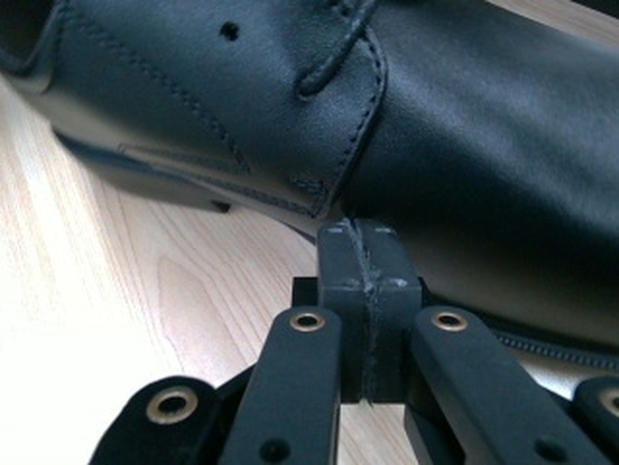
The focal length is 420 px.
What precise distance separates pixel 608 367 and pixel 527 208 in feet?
0.14

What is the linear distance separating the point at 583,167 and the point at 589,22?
106 mm

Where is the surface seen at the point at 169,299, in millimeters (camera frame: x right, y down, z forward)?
(-56, 27, 168)

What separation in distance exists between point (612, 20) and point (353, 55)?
145 mm

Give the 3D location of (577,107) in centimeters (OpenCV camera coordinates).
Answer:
(5.9, -2.7, 9.0)

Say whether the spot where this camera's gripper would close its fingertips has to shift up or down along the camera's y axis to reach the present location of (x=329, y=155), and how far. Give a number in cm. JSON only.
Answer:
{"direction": "up", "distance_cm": 2.6}

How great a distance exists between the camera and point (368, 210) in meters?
0.10

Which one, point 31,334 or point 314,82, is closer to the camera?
point 314,82

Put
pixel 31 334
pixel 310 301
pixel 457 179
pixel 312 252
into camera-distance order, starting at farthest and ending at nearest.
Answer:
pixel 31 334
pixel 312 252
pixel 457 179
pixel 310 301

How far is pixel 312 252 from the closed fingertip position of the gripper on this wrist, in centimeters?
4.8

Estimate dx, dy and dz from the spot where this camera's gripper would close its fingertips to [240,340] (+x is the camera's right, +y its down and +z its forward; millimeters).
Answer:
(-36, 30, 40)

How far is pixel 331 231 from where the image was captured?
0.323 ft

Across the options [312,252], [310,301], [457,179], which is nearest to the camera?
[310,301]

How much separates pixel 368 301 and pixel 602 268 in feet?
0.23

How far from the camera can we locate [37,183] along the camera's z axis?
0.729 ft

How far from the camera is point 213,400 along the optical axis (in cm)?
5.8

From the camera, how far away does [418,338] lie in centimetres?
7.1

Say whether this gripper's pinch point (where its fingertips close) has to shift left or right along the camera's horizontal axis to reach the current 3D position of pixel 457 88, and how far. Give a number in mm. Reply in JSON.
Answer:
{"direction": "right", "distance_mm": 28}

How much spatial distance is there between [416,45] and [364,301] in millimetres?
57

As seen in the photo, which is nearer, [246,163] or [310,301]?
[310,301]

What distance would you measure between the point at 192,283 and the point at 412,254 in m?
0.10

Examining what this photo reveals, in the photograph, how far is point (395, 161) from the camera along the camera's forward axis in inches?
3.68

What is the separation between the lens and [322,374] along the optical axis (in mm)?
60

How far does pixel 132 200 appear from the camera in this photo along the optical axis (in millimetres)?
197

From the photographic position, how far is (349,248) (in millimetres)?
91

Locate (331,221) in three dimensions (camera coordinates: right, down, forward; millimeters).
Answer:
(6, -3, 108)

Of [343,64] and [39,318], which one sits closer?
[343,64]
